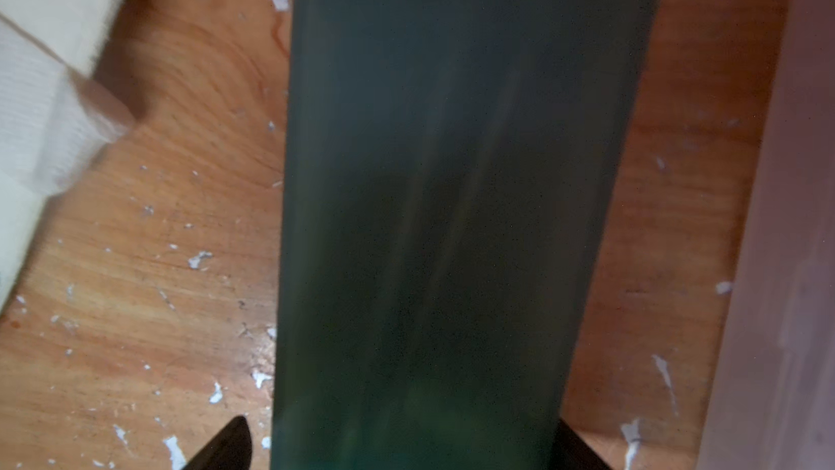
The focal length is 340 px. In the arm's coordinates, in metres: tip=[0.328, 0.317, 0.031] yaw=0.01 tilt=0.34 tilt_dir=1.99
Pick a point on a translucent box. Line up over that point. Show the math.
Translucent box: pixel (789, 258)
Spot straight below the gripper: (398, 433)
Error right in the image ≈ 0.097 m
Error up in the image ≈ 0.047 m
Image right, in the arm's axes = (cos(yaw), sin(yaw)) = (cos(0.01), sin(0.01)) = (1.000, 0.010)
Image up, in the arm's axes = (-sin(yaw), cos(yaw)) = (-0.010, 1.000)
Move = error right · image right + error up · image up = 0.097 · (1.000, 0.010) + 0.047 · (-0.010, 1.000) = (0.097, 0.048) m
Target = tip + move = (0.328, 0.317) + (0.097, 0.048) = (0.425, 0.365) m
Length of the move = √(0.097² + 0.048²) = 0.108 m
Lined up already (within 0.02 m)? 0.108 ≥ 0.02, so no
